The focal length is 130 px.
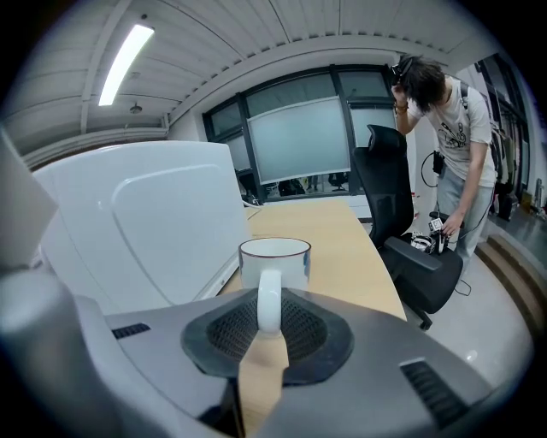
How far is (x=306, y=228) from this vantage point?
41.3 centimetres

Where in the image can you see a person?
[453,128]

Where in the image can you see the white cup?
[274,256]

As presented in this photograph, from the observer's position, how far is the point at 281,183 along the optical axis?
7.866 ft

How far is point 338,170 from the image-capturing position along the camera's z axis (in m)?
1.963

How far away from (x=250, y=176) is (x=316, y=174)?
1242 millimetres

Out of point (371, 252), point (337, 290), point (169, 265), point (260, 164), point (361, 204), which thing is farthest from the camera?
point (260, 164)

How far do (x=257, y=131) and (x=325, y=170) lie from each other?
140.0cm

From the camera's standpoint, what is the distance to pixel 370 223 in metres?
1.799

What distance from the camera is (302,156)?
2049 mm

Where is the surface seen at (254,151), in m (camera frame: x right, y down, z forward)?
(-0.325, -1.347, 2.233)

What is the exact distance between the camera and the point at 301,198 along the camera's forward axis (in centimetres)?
235.0

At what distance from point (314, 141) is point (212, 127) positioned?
213.4 cm

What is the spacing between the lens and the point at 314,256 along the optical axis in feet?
0.938

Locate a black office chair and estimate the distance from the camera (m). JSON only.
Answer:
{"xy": [389, 192], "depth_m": 0.571}

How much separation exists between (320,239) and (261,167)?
2.303m

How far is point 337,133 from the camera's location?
1.710 m

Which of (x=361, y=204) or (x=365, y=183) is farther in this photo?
(x=361, y=204)

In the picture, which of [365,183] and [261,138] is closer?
[365,183]

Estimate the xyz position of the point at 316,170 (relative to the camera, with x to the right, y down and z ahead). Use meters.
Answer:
(0.778, -0.920, 2.084)
